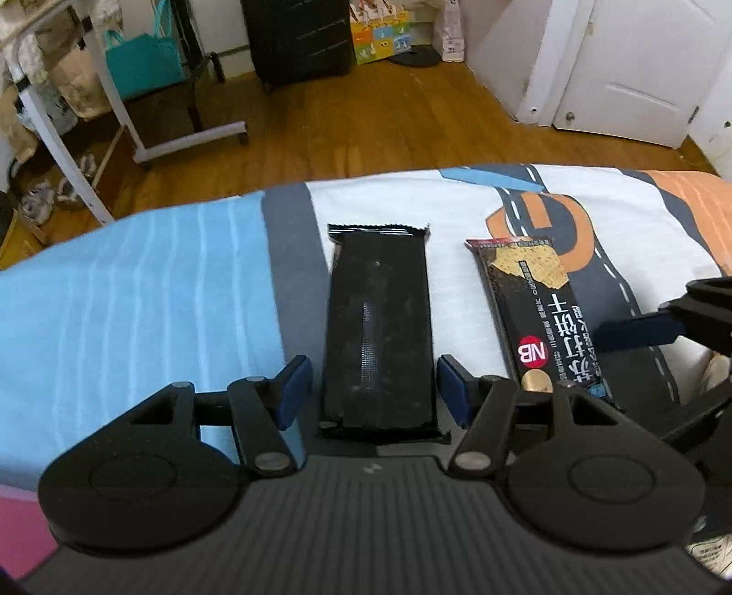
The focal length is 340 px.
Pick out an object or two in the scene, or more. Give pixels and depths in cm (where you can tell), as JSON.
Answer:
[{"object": "patterned bed cover", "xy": [137, 298], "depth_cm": 18.2}, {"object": "black suitcase", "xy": [298, 36], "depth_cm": 91.3}, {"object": "wooden floor", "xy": [389, 119], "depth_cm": 96.5}, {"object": "white rolling stand", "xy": [137, 137], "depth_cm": 78.9}, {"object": "white door", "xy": [641, 68]}]

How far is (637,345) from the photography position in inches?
5.44

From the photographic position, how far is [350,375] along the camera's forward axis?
15.0 cm

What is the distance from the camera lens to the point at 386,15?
3.353 ft

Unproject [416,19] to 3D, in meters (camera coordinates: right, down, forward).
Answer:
(0.197, -1.107, 1.113)

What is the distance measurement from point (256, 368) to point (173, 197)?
853 mm

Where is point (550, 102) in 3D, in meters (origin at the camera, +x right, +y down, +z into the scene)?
(0.599, -0.597, 0.902)

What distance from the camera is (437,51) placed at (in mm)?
1216

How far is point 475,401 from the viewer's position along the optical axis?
103mm

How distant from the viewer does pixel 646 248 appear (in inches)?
7.85

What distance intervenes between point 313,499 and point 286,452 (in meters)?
0.016

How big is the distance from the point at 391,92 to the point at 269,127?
0.436 m

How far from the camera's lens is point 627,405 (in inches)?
5.61

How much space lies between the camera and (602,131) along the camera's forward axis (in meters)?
0.977

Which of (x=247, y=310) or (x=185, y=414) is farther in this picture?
(x=247, y=310)

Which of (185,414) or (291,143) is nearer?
(185,414)

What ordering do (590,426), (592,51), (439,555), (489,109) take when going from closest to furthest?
(439,555)
(590,426)
(592,51)
(489,109)

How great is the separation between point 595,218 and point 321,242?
0.658ft
